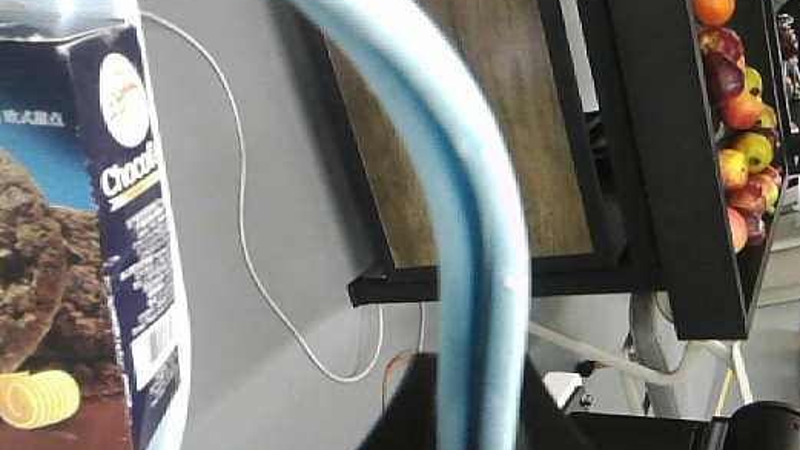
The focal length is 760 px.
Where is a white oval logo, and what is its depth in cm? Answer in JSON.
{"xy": [125, 108], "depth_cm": 19.1}
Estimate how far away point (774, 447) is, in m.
0.471
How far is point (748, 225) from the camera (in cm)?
126.9
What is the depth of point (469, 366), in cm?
10.2
